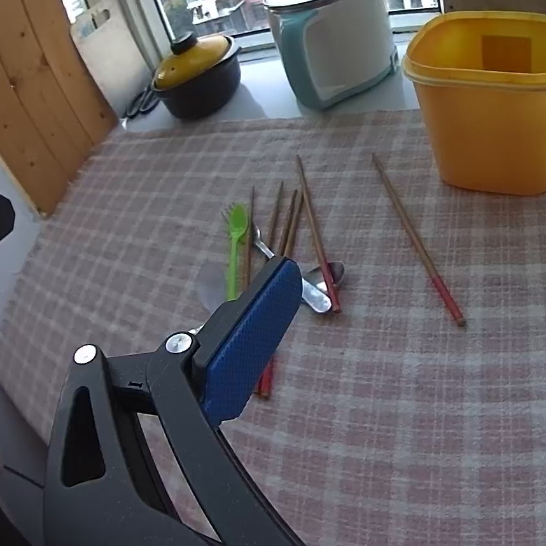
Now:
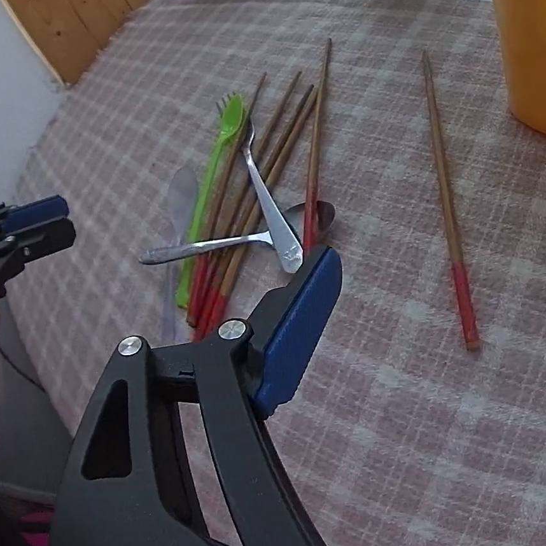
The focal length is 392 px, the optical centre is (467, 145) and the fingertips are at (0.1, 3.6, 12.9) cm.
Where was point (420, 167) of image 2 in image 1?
[392, 227]
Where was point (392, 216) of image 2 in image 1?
[383, 261]
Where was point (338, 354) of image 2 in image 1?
[372, 356]
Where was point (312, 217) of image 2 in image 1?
[328, 274]
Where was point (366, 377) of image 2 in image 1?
[396, 364]
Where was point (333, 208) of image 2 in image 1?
[341, 265]
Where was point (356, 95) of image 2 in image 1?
[332, 191]
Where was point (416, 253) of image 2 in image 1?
[406, 279]
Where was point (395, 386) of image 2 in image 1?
[418, 364]
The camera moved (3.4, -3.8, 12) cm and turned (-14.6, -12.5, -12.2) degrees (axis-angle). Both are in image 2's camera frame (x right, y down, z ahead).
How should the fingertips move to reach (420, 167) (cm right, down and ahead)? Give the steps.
In image 1: (392, 227)
Lens distortion: too large to triangulate
Depth by eye ≈ 24.7 cm
Right of the camera = (x - centre x) × depth / focal length = (420 - 467) × 24.7 / 392 = -3.0 cm
Down from the camera = (y - centre y) × depth / focal length = (167 - 145) × 24.7 / 392 = 1.4 cm
Offset = (right, down, depth) - fingertips = (-3.0, 1.4, 24.7) - (0.1, 3.6, 12.9) = (-3.1, -2.2, 11.8) cm
Between the fingers? no
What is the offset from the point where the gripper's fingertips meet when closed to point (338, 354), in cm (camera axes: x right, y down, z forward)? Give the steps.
In image 1: (372, 356)
Lens distortion: large, but it mostly cancels out here
Corrected for the turn = (372, 356) rotated by (14.6, 12.5, 12.2) degrees = (436, 223)
Shift in y = 223 - 354 = -131 px
Pixels from centre = 223 - 145 = 78 px
Depth = (focal length × move down - pixels from centre × move ahead) / shift = (392 × (-3.8) - 78 × 12) / (-131) = (-1489.6 - 936) / (-131) = -2425.6 / (-131) = 18.5 cm
Right of the camera ≈ -7.1 cm
Down from the camera ≈ 11.5 cm
Offset = (right, down, depth) - fingertips = (-7.1, 11.5, 18.5) - (0.1, 3.6, 12.9) = (-7.2, 7.9, 5.6) cm
Between the fingers? no
